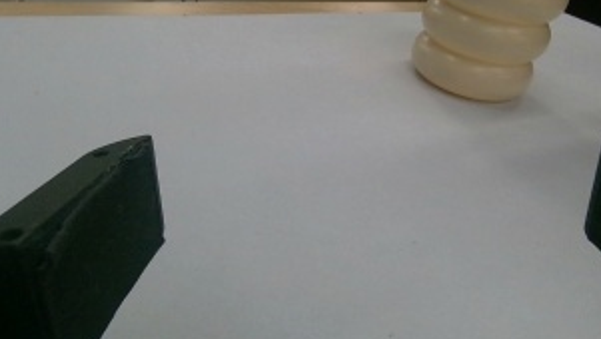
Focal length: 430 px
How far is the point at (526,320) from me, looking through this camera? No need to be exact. Roughly 179 millimeters.
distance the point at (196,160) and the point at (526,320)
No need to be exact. Roughly 173 millimeters.
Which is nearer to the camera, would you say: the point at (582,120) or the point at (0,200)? The point at (0,200).
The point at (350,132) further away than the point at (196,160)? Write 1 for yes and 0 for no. 1
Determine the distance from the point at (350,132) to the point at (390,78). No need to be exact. Roughly 100 millimeters.
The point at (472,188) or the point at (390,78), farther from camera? The point at (390,78).
